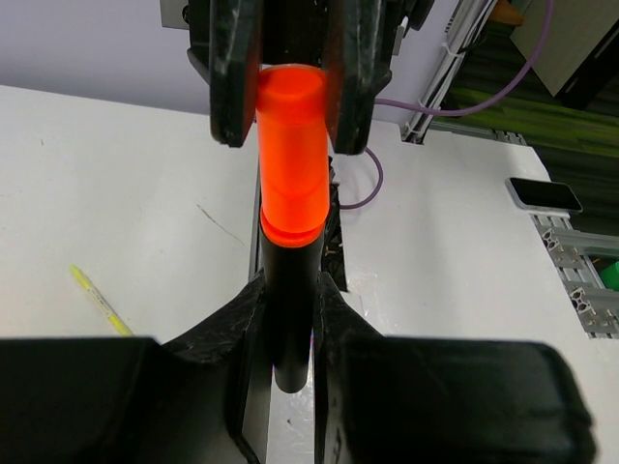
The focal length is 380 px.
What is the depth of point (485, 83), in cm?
273.6
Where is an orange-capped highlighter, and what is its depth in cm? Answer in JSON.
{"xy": [293, 140], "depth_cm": 7.4}
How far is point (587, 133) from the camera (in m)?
2.621
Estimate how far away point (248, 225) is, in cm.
56.6
